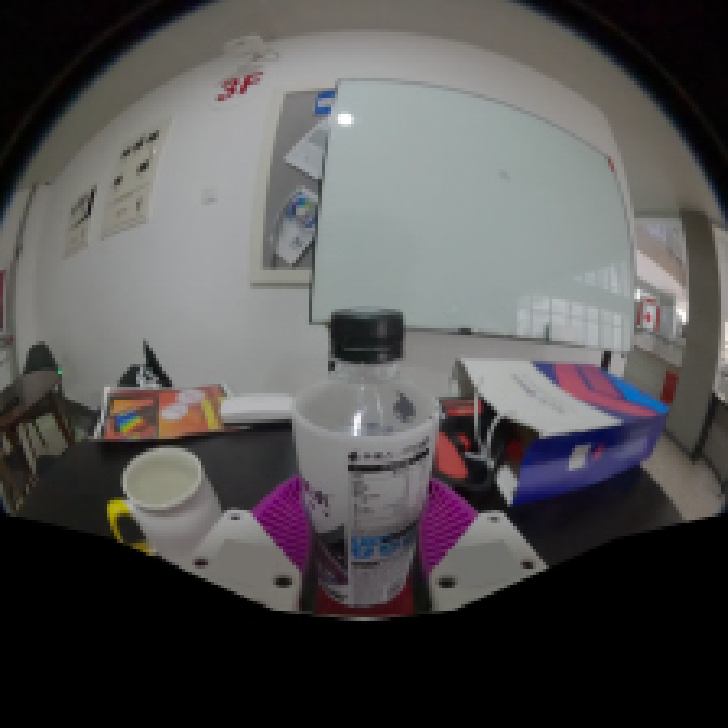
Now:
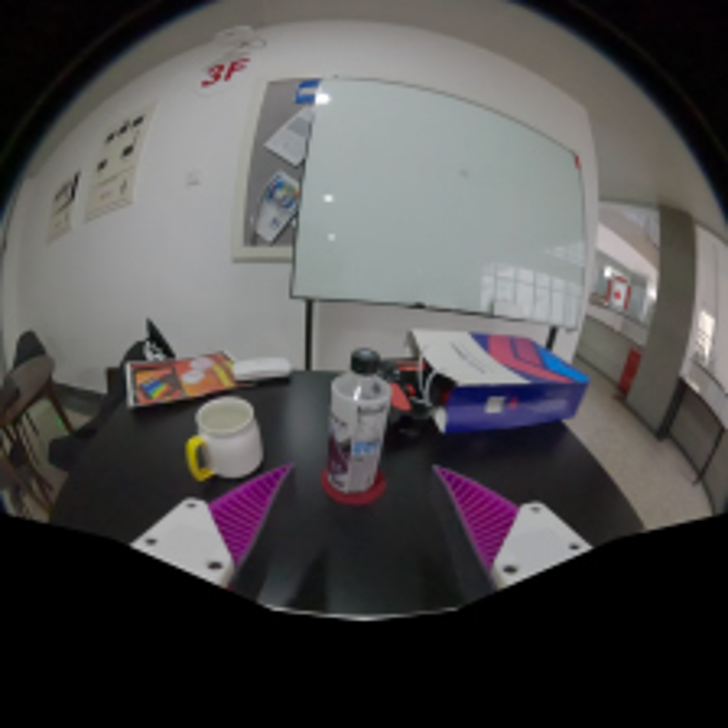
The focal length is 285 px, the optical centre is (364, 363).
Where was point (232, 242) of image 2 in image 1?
[250, 264]
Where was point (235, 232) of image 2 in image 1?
[254, 253]
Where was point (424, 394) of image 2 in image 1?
[483, 448]
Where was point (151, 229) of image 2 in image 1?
[165, 249]
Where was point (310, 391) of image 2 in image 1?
hidden
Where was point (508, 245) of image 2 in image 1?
[560, 257]
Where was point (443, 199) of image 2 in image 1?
[485, 204]
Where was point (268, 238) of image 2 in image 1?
[289, 260]
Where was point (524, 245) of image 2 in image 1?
[576, 257]
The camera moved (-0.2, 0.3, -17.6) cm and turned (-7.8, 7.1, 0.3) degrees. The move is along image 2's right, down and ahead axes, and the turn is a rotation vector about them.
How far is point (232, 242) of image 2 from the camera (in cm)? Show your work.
Match in image 1: (250, 264)
Lens distortion: too large to triangulate
Estimated depth ≈ 113.7 cm
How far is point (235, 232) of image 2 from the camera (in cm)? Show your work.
Match in image 1: (254, 253)
Lens distortion: too large to triangulate
Estimated depth ≈ 111.9 cm
